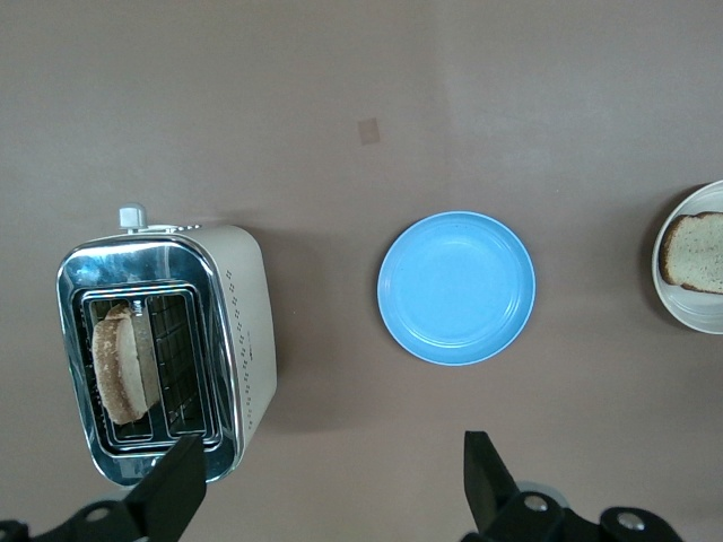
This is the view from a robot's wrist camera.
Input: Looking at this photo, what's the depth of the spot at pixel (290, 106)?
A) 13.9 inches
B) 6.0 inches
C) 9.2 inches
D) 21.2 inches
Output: D
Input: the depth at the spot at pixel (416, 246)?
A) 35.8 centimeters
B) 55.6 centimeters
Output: B
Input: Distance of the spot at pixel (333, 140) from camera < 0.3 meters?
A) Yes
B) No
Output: B
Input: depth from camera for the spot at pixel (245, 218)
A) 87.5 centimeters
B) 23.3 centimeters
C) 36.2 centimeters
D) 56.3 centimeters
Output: D
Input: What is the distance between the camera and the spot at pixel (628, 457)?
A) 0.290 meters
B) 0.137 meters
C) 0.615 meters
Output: C
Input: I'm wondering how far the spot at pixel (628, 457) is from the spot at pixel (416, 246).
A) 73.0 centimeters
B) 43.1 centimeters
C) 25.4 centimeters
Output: B
